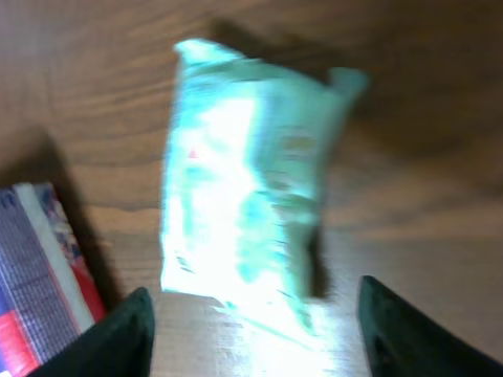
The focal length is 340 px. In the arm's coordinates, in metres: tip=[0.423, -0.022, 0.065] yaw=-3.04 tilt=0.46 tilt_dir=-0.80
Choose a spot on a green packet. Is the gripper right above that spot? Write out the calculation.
Green packet: at (260, 116)
Spot straight below the gripper: (275, 271)
Offset right in the image ~ -0.004 m
Offset up in the image ~ 0.058 m
Image right, in the arm's axes = (cos(yaw), sin(yaw)) = (cos(-3.04), sin(-3.04)) = (-0.995, -0.101)
Image up, in the arm's axes = (-sin(yaw), cos(yaw)) = (0.101, -0.995)
Move = offset right * image right + offset up * image up = -0.004 * (-0.995, -0.101) + 0.058 * (0.101, -0.995) = (0.010, -0.057) m
Target = tip + move = (0.423, -0.022) + (0.010, -0.057) = (0.433, -0.079) m
Distance to move = sqrt(0.010**2 + (-0.057)**2) = 0.058 m
Lined up (within 0.02 m)? 0.058 >= 0.02, so no
